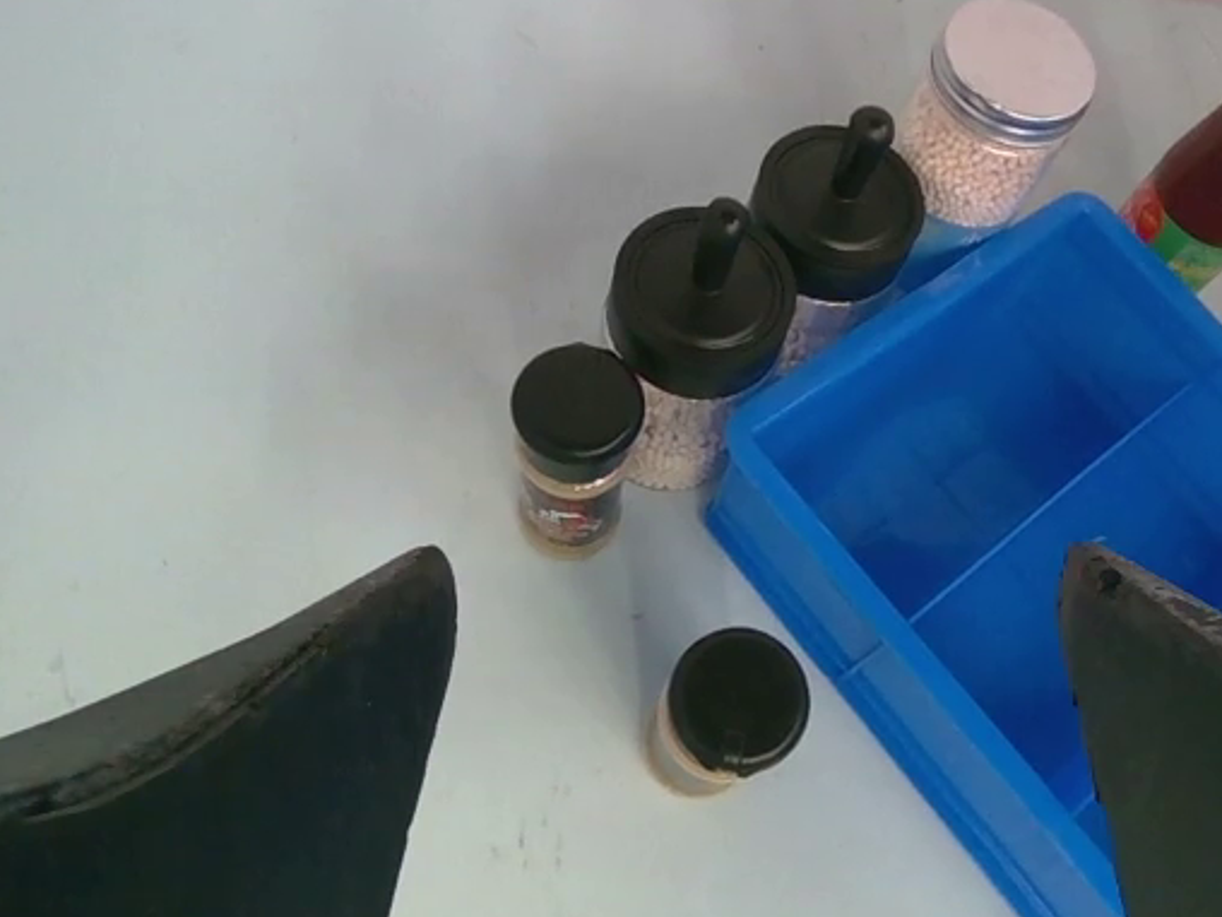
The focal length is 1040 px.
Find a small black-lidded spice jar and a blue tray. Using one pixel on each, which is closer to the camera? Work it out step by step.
Small black-lidded spice jar: at (578, 410), depth ≈ 31.9 cm
Blue tray: at (1047, 410), depth ≈ 47.1 cm
Depths: 31.9 < 47.1
Answer: small black-lidded spice jar
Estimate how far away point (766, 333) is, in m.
0.341
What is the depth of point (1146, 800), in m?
0.116
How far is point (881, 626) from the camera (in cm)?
33.3
